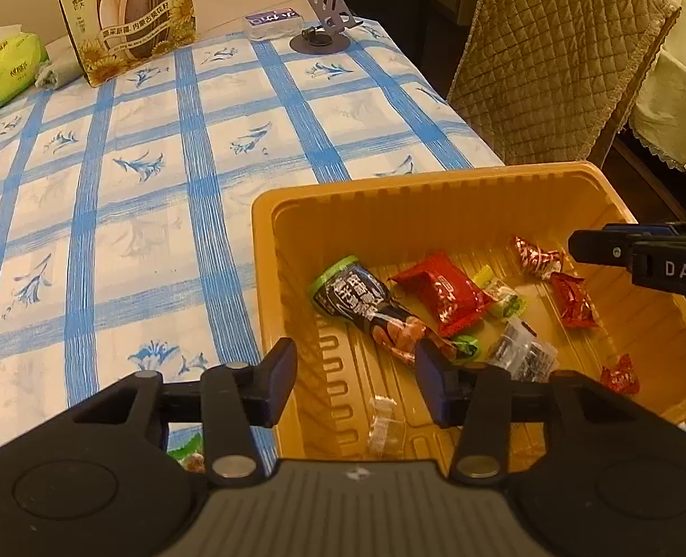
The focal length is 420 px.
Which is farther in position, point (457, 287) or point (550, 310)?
point (550, 310)

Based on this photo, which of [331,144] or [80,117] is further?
[80,117]

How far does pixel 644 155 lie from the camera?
1.506 meters

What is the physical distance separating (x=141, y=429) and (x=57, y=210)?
15.03 inches

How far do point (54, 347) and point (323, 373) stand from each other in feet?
0.694

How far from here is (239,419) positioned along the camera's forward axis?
77 mm

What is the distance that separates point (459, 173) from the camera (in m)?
0.280

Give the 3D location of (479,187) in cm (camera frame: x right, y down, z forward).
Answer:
(9.8, -6.4, 28.3)

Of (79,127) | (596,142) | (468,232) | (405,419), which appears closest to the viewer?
(405,419)

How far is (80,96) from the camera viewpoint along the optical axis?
0.473 metres

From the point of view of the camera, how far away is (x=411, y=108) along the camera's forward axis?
1.437 feet

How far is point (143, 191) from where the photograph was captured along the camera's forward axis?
35.8 centimetres

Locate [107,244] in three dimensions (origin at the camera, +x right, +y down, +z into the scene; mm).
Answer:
(-205, -26, 322)

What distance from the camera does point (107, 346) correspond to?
26.9 cm

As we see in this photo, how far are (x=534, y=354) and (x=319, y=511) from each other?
234mm

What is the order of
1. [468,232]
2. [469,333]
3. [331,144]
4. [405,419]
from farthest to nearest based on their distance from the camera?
[331,144]
[468,232]
[469,333]
[405,419]

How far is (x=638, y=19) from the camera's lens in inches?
17.73

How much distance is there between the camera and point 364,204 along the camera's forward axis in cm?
27.5

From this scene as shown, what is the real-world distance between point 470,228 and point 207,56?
458 mm

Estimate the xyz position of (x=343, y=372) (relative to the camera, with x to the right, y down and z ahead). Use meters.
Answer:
(0.000, 0.061, 0.265)

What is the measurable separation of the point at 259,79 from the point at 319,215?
30.3 centimetres

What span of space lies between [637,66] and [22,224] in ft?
2.972

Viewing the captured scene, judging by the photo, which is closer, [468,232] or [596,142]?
[468,232]
